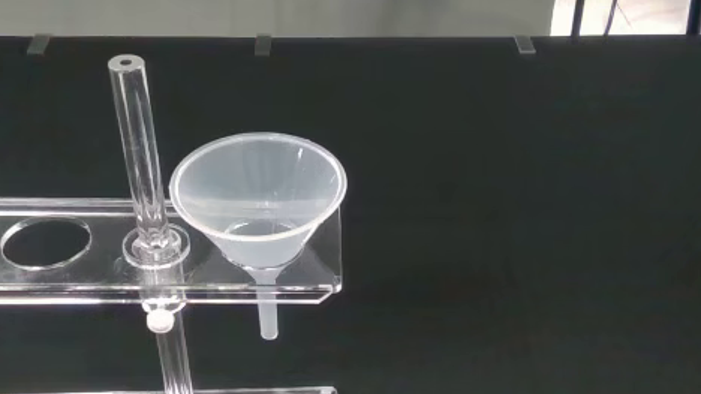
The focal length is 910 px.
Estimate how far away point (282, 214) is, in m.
0.49
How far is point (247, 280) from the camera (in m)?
0.47
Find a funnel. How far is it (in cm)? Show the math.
Pixel: (258, 192)
Edge pixels: (170, 183), (301, 246)
Span in the image = √((301 - 170)² + (246 - 183)²) = 145 px
Actual span ≈ 7.4 cm
Distance from the camera = focal length · actual span / span in the image = 910 · 7.4 / 145 = 46.4 cm
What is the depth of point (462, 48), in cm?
102.3
